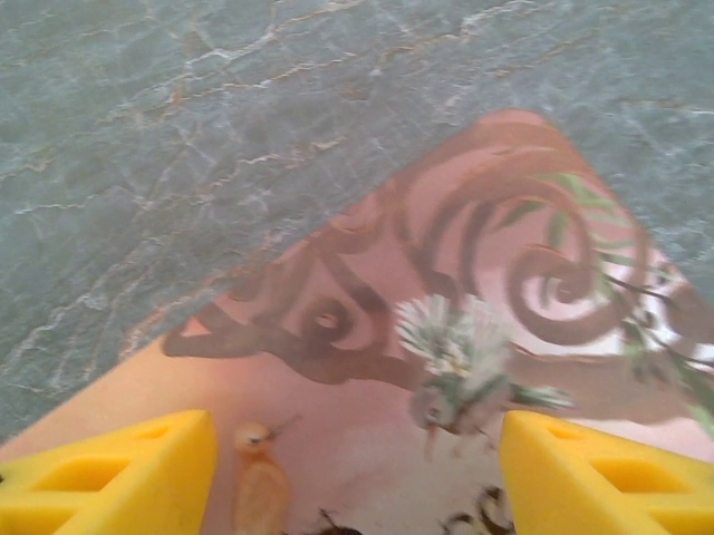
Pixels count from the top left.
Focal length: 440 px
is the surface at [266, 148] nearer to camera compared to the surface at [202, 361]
no
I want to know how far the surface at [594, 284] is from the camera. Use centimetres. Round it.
The estimated depth of the surface at [594, 284] from the camera is 10cm.
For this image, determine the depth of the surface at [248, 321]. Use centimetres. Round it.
The surface at [248, 321] has a depth from the camera of 10cm.
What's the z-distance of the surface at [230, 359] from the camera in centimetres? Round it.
The distance from the camera to the surface at [230, 359] is 10cm.
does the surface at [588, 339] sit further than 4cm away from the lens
yes
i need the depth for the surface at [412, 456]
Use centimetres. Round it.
In camera coordinates, the surface at [412, 456] has a depth of 10cm.
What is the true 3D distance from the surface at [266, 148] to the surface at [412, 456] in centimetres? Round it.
The surface at [266, 148] and the surface at [412, 456] sit about 15cm from each other.
